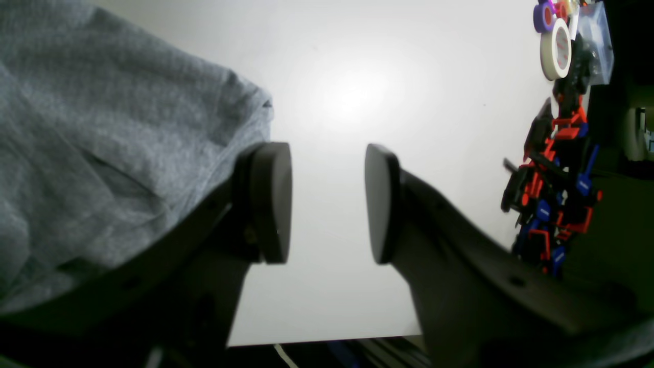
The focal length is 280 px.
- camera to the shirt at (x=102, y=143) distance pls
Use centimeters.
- Roughly 17.3 cm from the viewpoint.
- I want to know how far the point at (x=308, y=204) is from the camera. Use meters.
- It's 0.275 m away.
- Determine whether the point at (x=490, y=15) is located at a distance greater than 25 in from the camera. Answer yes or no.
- No
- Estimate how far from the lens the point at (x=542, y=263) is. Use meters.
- The depth is 0.540 m.
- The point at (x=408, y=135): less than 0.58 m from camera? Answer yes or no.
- Yes
